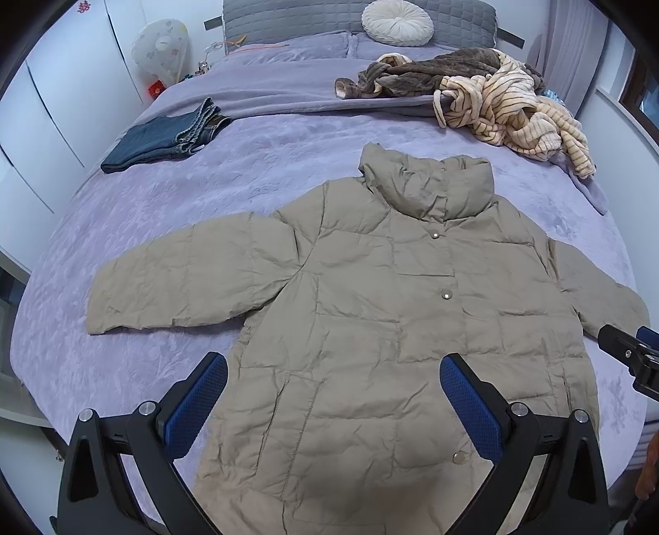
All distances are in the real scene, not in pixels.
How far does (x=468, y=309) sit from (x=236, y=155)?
1.744 ft

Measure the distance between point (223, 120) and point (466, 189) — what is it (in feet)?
2.059

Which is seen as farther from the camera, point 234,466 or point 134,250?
point 134,250

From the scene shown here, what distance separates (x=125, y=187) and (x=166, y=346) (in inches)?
18.75

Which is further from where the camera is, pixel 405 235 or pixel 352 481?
pixel 405 235

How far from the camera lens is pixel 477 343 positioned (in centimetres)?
27.3

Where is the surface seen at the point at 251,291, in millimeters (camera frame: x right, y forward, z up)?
(-103, 318, -13)

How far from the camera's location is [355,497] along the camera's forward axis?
0.622 ft

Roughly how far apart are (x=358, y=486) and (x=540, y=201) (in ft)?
2.036

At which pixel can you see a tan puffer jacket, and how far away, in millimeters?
(371,329), 296 millimeters

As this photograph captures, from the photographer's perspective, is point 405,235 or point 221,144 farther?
point 221,144

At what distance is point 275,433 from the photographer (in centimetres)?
23.7

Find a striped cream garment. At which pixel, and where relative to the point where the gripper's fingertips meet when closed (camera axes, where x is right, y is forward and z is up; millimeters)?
(519,119), offset (496, 300, 461)

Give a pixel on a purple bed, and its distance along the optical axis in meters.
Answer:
[144,371], 0.283 meters

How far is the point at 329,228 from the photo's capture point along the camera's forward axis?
36.2cm

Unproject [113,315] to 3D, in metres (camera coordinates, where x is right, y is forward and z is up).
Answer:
(-0.372, 0.313, -0.058)

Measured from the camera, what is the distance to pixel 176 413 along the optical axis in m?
0.065

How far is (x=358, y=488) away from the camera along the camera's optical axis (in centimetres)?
19.5

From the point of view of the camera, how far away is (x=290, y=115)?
1.832 ft

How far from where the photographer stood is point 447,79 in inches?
16.43
